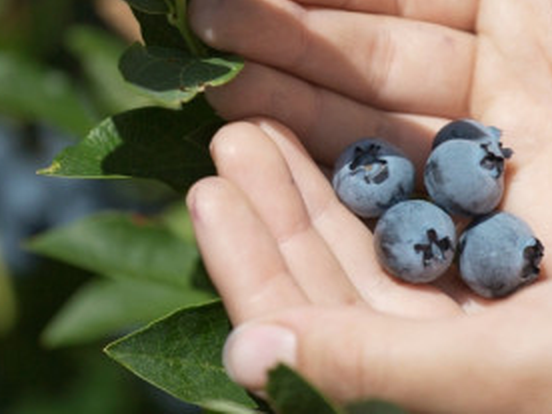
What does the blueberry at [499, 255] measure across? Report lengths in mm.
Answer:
About 17mm across.
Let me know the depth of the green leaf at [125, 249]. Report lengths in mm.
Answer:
Somewhere near 366mm.
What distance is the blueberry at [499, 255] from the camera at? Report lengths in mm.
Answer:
Looks like 322mm.
